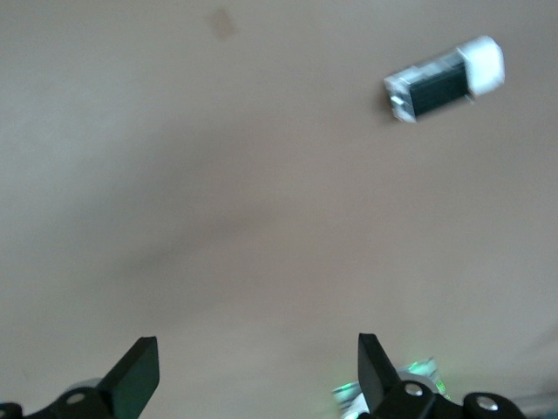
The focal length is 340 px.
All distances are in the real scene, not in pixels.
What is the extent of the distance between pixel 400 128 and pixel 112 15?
0.36 m

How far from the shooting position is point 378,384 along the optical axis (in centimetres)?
11.5

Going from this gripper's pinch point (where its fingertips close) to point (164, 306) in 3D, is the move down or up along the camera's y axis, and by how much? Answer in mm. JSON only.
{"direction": "down", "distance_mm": 90}

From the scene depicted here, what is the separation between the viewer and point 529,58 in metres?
0.40

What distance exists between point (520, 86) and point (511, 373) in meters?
0.55

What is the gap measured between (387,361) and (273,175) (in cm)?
35.3

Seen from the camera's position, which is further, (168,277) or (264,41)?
(168,277)

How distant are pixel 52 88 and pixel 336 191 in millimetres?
374

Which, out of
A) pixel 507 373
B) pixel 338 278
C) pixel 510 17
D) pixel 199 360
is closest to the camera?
pixel 510 17

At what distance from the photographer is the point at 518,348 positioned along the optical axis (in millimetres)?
625

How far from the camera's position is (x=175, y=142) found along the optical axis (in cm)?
43.2

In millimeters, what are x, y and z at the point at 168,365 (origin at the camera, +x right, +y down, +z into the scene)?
(-204, 274, 606)

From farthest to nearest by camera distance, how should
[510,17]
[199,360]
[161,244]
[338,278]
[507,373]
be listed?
[507,373] → [199,360] → [338,278] → [161,244] → [510,17]

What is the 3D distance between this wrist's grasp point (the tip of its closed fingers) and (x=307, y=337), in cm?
45.6

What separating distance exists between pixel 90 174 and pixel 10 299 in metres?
0.27

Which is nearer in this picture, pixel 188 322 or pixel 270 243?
pixel 270 243

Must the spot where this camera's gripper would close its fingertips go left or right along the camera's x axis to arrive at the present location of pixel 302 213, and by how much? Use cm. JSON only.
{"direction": "right", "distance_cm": 4.1}

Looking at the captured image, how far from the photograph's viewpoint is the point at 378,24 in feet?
1.25

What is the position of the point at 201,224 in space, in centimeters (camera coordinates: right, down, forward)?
(-11.5, 1.6, 48.5)

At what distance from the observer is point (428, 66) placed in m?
0.40

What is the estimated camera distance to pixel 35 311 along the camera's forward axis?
54.0 centimetres

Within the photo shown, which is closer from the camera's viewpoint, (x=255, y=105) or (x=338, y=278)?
(x=255, y=105)

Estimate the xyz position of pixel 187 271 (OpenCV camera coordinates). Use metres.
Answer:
(-0.144, 0.090, 0.519)

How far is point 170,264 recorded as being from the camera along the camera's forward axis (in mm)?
512

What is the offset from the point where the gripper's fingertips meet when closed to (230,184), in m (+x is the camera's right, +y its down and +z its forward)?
(-0.059, -0.101, 0.295)

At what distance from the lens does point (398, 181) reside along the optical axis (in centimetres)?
46.7

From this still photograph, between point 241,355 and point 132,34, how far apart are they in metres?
0.52
